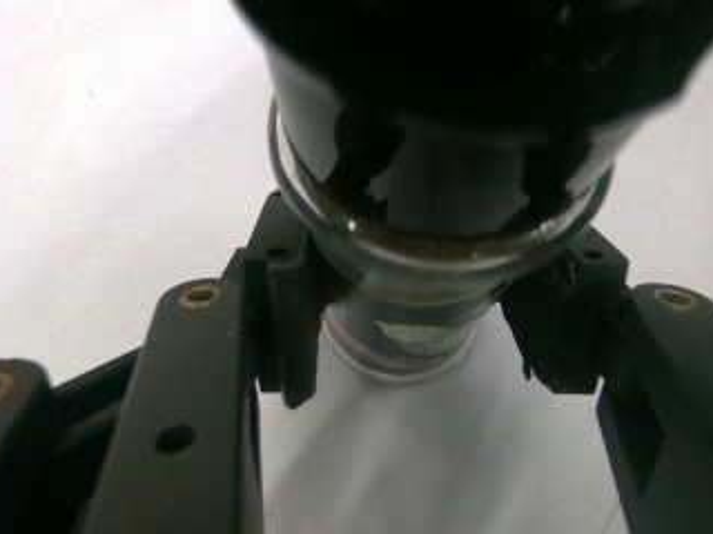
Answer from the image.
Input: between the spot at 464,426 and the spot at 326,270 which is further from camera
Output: The spot at 464,426 lies farther out.
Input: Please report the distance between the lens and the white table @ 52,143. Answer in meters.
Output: Looks like 0.153 m.
